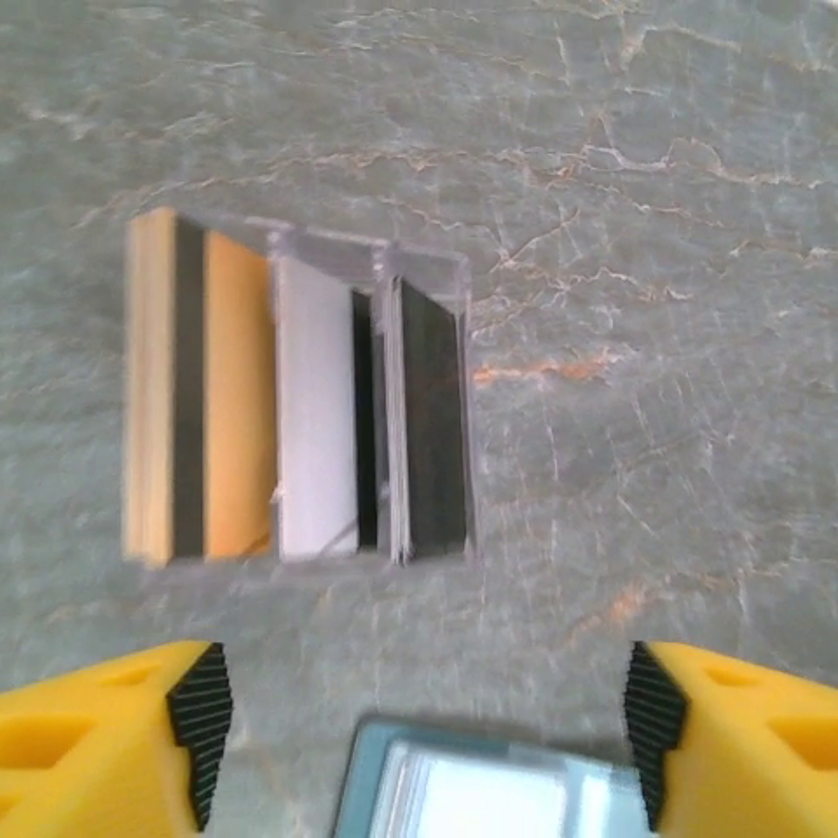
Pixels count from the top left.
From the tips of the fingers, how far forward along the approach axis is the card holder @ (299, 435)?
roughly 0.101m

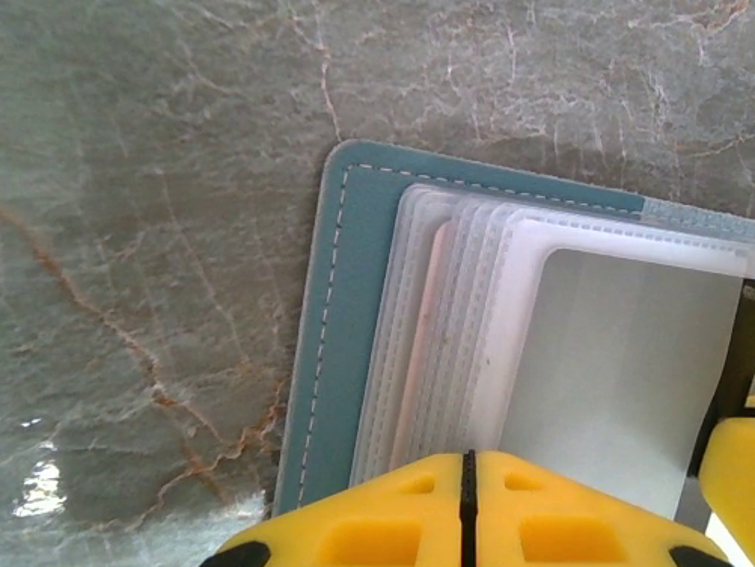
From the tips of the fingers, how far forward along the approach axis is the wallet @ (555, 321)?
roughly 0.014m

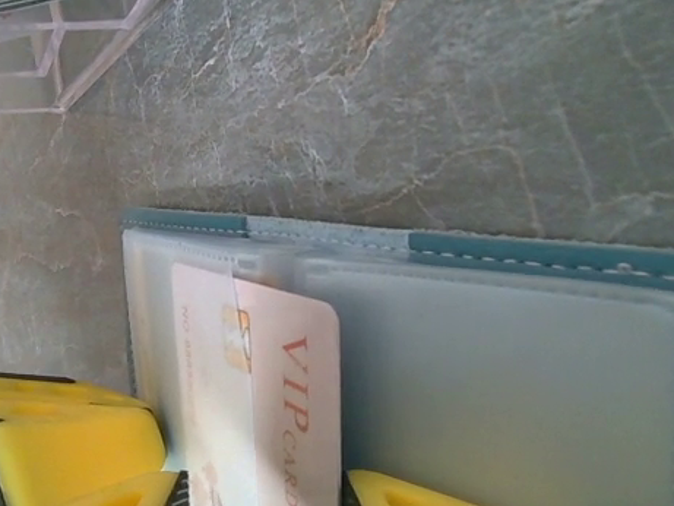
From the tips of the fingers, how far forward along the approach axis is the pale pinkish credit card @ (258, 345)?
roughly 0.014m

